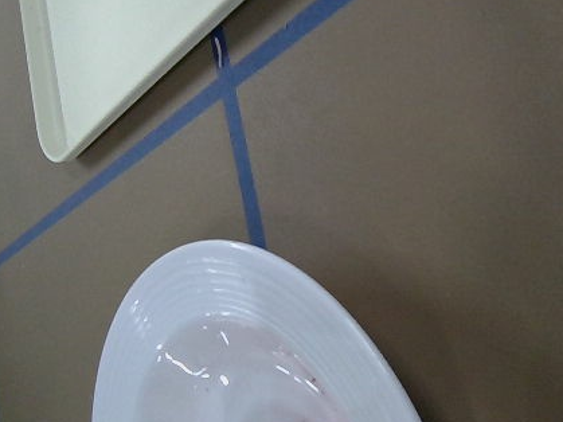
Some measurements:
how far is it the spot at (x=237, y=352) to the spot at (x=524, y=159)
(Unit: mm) 143
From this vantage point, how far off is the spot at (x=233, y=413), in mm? 278
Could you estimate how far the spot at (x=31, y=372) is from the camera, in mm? 488
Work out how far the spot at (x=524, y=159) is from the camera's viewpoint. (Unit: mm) 181
